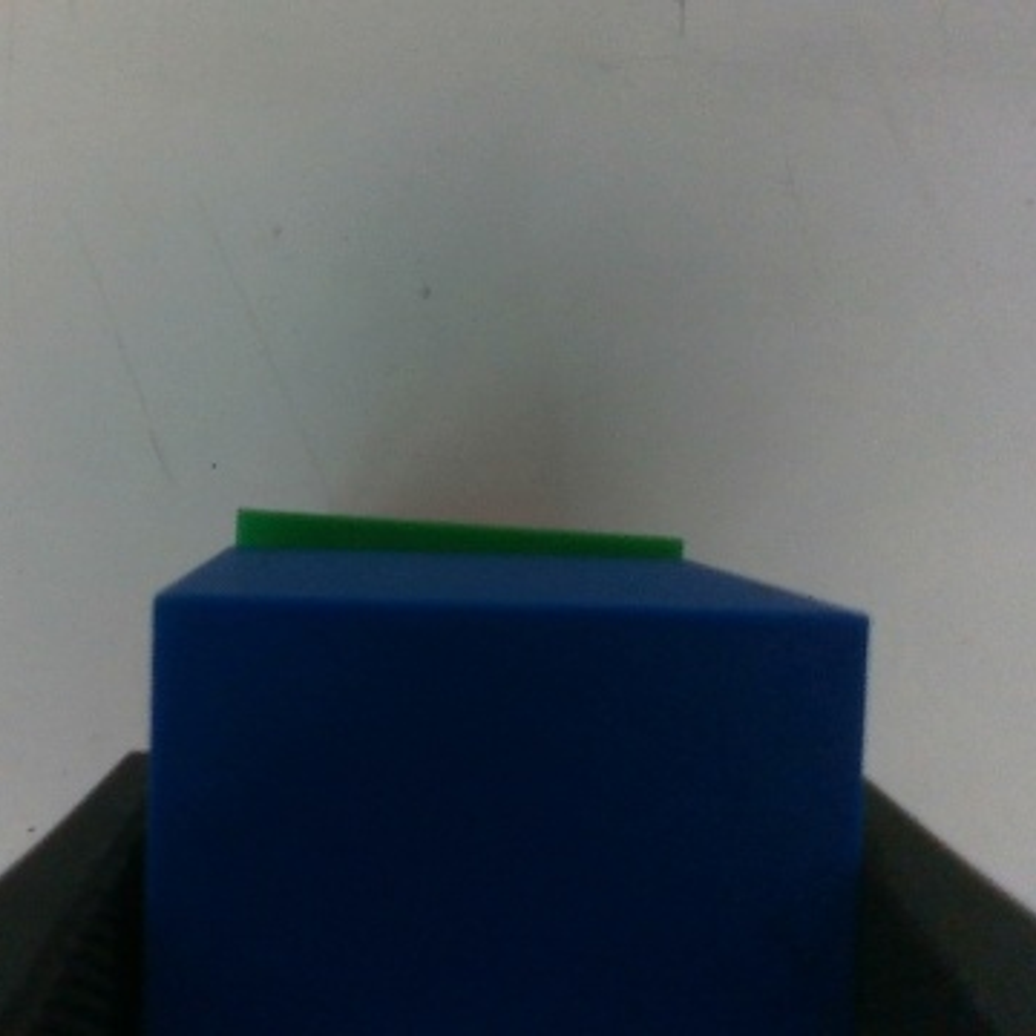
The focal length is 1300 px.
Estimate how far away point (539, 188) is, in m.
0.247
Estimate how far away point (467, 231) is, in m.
0.245
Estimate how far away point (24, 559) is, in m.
0.230
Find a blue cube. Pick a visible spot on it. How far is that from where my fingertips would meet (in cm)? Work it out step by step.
Where the fingertips would meet: pixel (455, 875), depth ≈ 11.9 cm
Blue cube: pixel (505, 821), depth ≈ 10.1 cm
Forward = object depth - fingertip depth = 10.1 - 11.9 = -1.8 cm
Right of the fingertips ≈ 0.3 cm
Down from the fingertips ≈ -0.9 cm
Total distance = √(forward² + right² + down²) = √((-1.8)² + 0.3² + (-0.9)²) = 2.0 cm
